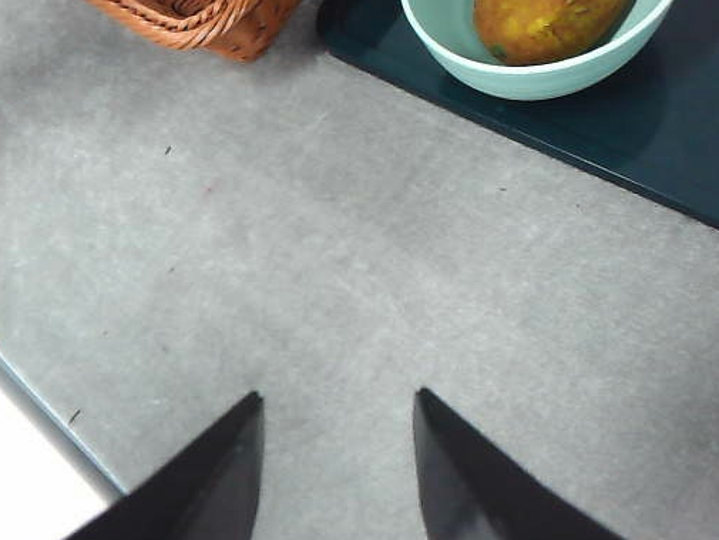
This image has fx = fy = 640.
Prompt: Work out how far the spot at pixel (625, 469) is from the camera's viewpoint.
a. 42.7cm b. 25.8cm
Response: b. 25.8cm

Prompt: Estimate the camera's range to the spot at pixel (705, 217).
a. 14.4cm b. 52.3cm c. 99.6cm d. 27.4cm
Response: d. 27.4cm

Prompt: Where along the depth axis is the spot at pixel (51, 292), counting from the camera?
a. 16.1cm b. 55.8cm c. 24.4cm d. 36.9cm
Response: d. 36.9cm

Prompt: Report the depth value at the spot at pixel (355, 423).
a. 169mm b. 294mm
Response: b. 294mm

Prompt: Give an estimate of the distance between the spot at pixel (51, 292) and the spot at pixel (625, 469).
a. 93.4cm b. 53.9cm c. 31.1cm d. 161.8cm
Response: c. 31.1cm

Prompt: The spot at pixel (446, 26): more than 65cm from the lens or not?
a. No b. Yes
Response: a. No

